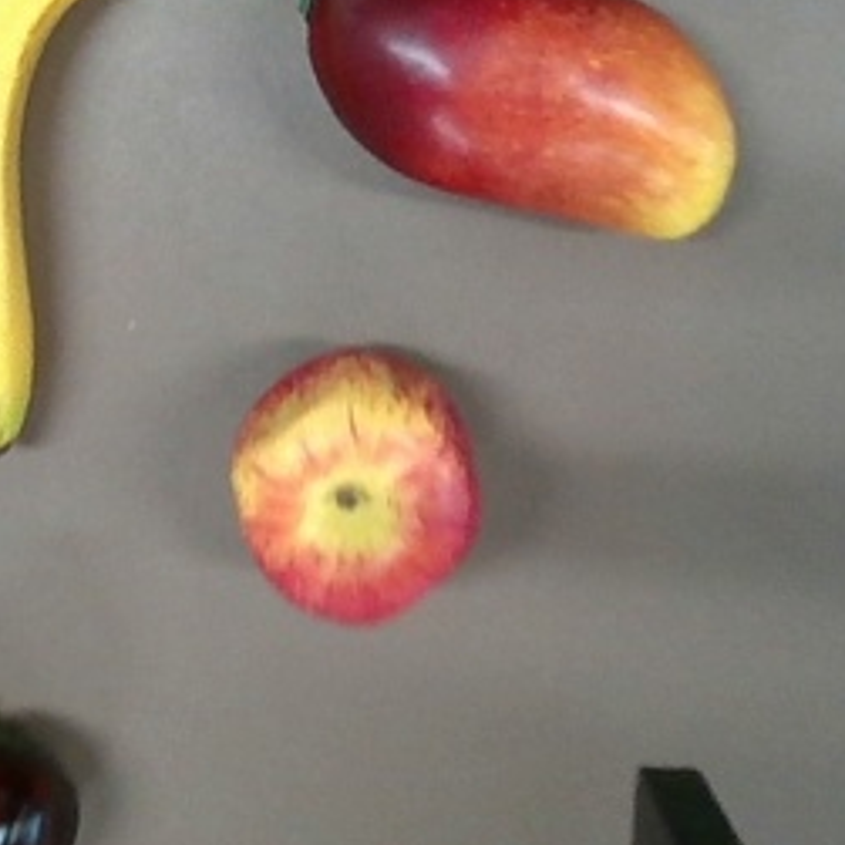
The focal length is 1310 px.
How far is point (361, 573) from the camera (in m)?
0.346
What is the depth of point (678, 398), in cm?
39.6
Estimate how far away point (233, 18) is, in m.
0.387
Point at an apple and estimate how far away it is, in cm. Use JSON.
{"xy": [355, 466], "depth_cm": 34.2}
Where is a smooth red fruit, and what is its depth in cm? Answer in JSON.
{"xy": [503, 79], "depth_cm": 32.9}
